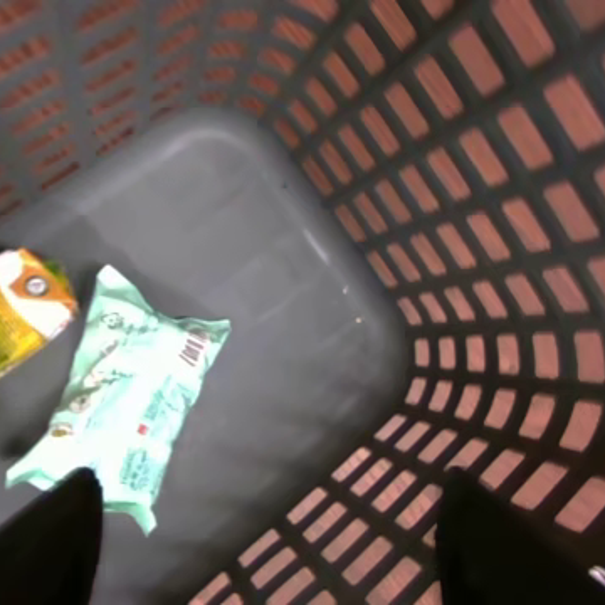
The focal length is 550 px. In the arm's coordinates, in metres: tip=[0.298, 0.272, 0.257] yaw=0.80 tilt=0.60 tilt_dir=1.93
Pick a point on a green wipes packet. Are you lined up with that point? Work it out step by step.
Green wipes packet: pixel (147, 353)
Going straight down, the gripper lands at: (149, 394)
Offset right in the image: about -0.002 m
Offset up in the image: about 0.022 m
Image right, in the arm's axes = (cos(yaw), sin(yaw)) = (cos(0.80), sin(0.80)) = (0.697, 0.717)
Image up, in the arm's axes = (-sin(yaw), cos(yaw)) = (-0.717, 0.697)
Move = offset right * image right + offset up * image up = -0.002 * (0.697, 0.717) + 0.022 * (-0.717, 0.697) = (-0.017, 0.014) m
Target = tip + move = (0.298, 0.272) + (-0.017, 0.014) = (0.281, 0.286) m
Length of the move = sqrt((-0.017)^2 + 0.014^2) = 0.022 m
Lined up (within 0.02 m)? 0.022 >= 0.02, so no
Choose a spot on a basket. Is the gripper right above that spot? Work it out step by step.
Basket: pixel (461, 187)
Going straight down, the gripper lands at: (149, 394)
Offset right in the image: about 0.129 m
Offset up in the image: about 0.100 m
Image right, in the arm's axes = (cos(yaw), sin(yaw)) = (cos(0.80), sin(0.80)) = (0.697, 0.717)
Image up, in the arm's axes = (-sin(yaw), cos(yaw)) = (-0.717, 0.697)
Move = offset right * image right + offset up * image up = 0.129 * (0.697, 0.717) + 0.100 * (-0.717, 0.697) = (0.018, 0.162) m
Target = tip + move = (0.298, 0.272) + (0.018, 0.162) = (0.316, 0.434) m
Length of the move = sqrt(0.018^2 + 0.162^2) = 0.163 m
Lined up (within 0.02 m)? 0.163 >= 0.02, so no
